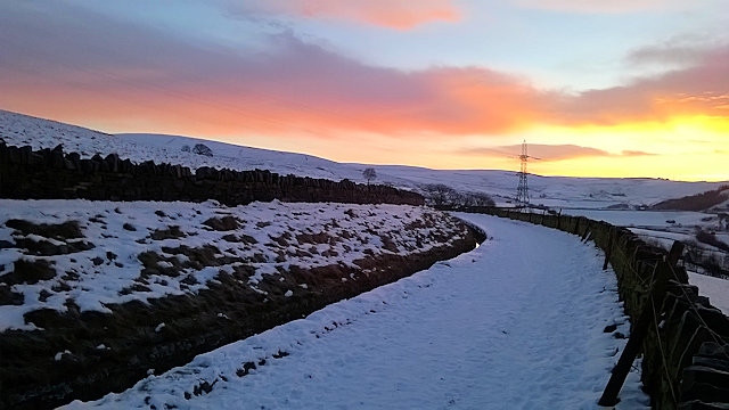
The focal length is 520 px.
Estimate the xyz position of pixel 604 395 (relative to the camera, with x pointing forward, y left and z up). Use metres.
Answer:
(6.29, -2.90, -2.30)

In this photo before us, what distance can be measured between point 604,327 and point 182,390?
24.2 ft

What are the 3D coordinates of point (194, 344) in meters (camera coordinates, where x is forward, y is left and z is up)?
(8.66, 2.83, -2.32)

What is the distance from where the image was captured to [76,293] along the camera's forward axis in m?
8.05

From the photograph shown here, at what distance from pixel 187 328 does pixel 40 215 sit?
3.56 meters

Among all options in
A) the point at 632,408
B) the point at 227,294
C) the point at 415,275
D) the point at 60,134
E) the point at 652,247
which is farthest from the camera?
the point at 60,134

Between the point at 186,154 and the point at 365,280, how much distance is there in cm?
4074

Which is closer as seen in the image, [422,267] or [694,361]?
[694,361]

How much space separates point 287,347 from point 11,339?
4.09 m

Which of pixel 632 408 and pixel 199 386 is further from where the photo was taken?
pixel 199 386

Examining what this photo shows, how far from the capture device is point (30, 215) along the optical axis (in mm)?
9328

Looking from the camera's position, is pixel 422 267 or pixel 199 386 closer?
pixel 199 386

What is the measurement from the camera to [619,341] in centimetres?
854

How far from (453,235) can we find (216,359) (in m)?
22.1

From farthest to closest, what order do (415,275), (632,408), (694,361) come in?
(415,275) > (632,408) > (694,361)

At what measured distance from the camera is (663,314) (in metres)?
6.52

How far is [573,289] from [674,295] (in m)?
8.81

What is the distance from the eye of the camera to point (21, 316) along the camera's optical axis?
7.08 meters

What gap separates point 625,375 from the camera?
6.18 m

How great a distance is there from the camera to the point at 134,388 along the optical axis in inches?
276

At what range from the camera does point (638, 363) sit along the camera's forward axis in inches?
289

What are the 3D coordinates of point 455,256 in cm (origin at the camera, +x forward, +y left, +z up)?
(2264, -394, -226)

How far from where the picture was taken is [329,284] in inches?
526
